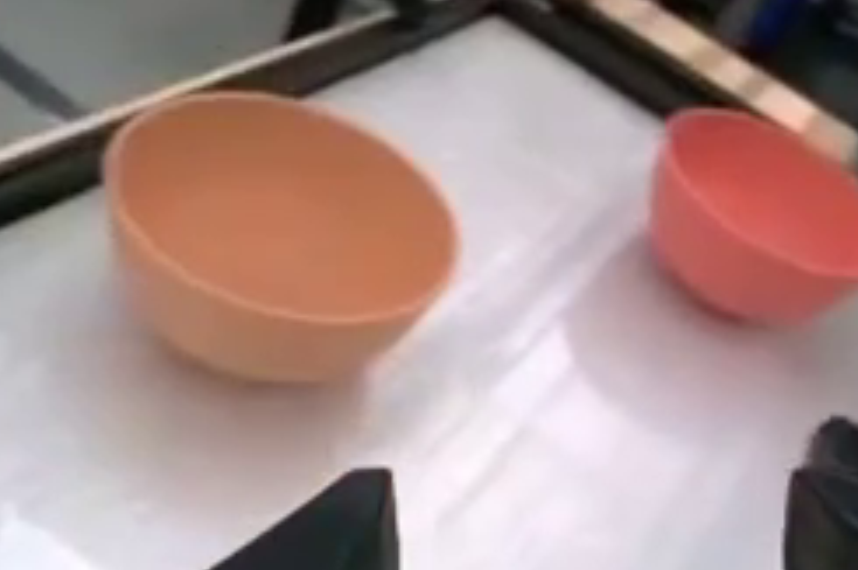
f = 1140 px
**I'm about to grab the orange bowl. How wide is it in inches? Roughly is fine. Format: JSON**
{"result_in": 6}

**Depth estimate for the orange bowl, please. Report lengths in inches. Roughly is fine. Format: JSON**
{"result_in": 21}

